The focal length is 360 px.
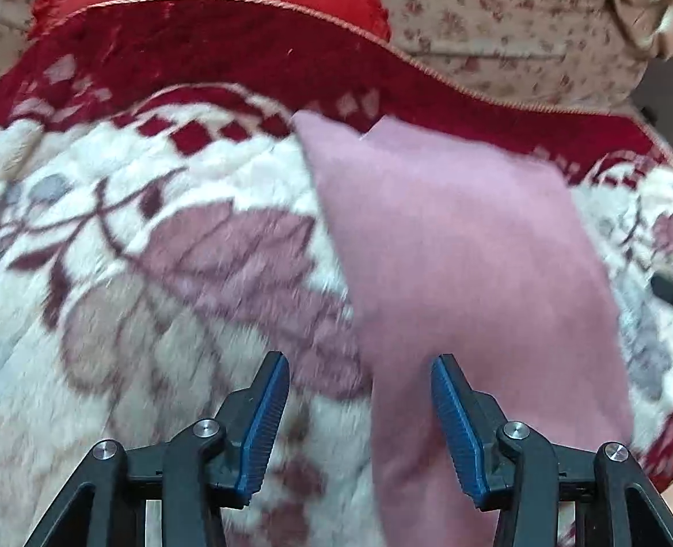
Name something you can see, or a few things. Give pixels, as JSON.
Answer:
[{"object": "folded pink garment", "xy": [467, 277]}]

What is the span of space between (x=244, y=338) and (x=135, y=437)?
72 mm

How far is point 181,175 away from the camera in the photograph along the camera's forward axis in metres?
0.204

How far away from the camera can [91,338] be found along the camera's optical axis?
5.48 inches

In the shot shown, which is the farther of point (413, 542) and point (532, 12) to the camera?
point (532, 12)

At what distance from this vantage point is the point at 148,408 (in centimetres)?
13.5

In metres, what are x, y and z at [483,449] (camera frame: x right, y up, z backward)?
(0.035, -0.043, -0.073)

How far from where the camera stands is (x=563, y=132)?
1.410 feet

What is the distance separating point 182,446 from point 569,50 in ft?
2.442

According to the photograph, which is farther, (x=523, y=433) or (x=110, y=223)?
(x=110, y=223)

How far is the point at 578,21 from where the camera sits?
1.425ft

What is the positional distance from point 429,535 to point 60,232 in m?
0.252

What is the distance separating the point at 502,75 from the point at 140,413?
0.586m

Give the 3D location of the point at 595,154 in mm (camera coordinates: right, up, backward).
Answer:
(403, 191, -426)

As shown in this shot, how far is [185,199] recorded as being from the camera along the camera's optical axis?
0.197 metres

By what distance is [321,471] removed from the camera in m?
0.144

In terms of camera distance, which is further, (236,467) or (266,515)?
(266,515)

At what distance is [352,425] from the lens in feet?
0.523
